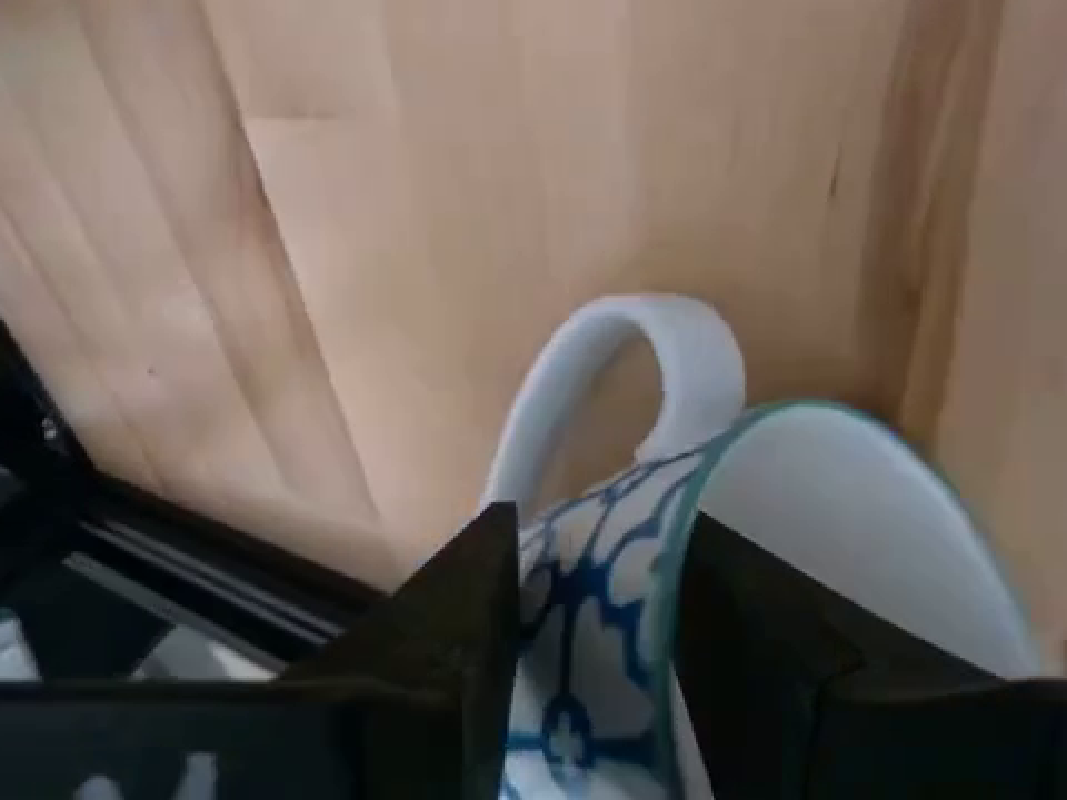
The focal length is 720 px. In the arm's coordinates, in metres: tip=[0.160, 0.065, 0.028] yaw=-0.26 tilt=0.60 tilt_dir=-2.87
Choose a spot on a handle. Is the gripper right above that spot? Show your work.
Handle: pixel (623, 358)
Where the gripper would land: (699, 380)
Error right in the image: about -0.016 m
Error up in the image: about 0.000 m
Image right, in the arm's axes = (cos(yaw), sin(yaw)) = (cos(-0.26), sin(-0.26)) = (0.966, -0.257)
Image up, in the arm's axes = (-sin(yaw), cos(yaw)) = (0.257, 0.966)
Move = error right * image right + error up * image up = -0.016 * (0.966, -0.257) + 0.000 * (0.257, 0.966) = (-0.015, 0.004) m
New position = tip + move = (0.160, 0.065) + (-0.015, 0.004) = (0.145, 0.069) m
Distance to move = sqrt((-0.015)^2 + 0.004^2) = 0.016 m
Lined up (within 0.02 m)? 0.016 < 0.02, so yes
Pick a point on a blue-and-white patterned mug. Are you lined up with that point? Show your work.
Blue-and-white patterned mug: pixel (845, 501)
Where the gripper would land: (699, 380)
Error right in the image: about 0.031 m
Error up in the image: about -0.005 m
Image right, in the arm's axes = (cos(yaw), sin(yaw)) = (cos(-0.26), sin(-0.26)) = (0.966, -0.257)
Image up, in the arm's axes = (-sin(yaw), cos(yaw)) = (0.257, 0.966)
Move = error right * image right + error up * image up = 0.031 * (0.966, -0.257) + (-0.005) * (0.257, 0.966) = (0.029, -0.013) m
New position = tip + move = (0.160, 0.065) + (0.029, -0.013) = (0.189, 0.052) m
Distance to move = sqrt(0.029^2 + (-0.013)^2) = 0.032 m
Lined up (within 0.02 m)? 0.032 >= 0.02, so no
